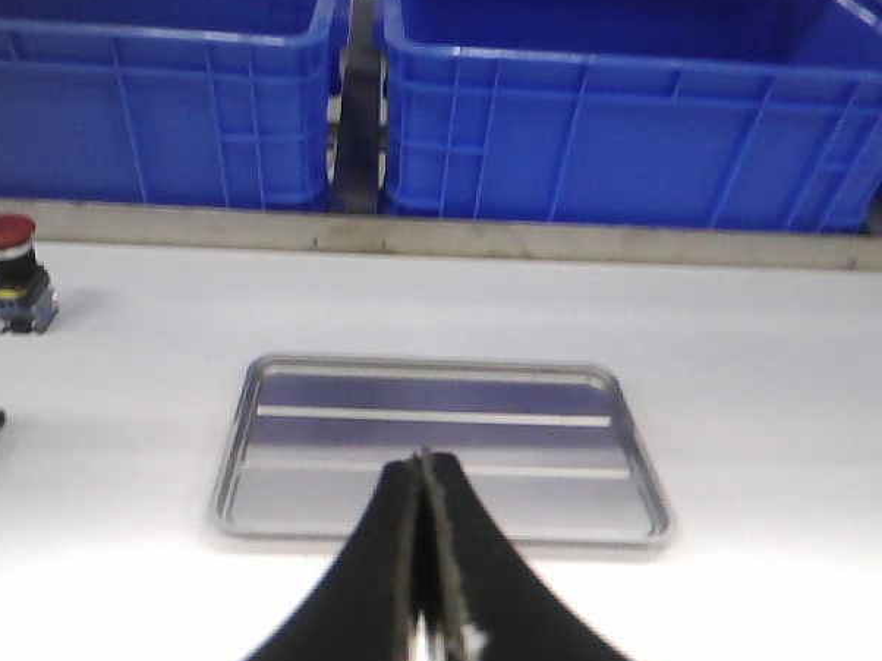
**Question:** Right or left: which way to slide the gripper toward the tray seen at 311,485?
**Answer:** left

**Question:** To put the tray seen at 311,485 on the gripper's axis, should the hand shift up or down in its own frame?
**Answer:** down

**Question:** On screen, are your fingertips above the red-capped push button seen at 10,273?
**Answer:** no

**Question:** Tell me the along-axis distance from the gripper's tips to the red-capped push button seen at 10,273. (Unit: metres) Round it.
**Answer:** 0.34 m

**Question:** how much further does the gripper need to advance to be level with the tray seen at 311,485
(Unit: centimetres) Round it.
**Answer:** 23 cm

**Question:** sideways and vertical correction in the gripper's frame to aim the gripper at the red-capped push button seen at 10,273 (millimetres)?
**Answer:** left: 258 mm, down: 67 mm

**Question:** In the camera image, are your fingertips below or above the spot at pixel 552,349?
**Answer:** below

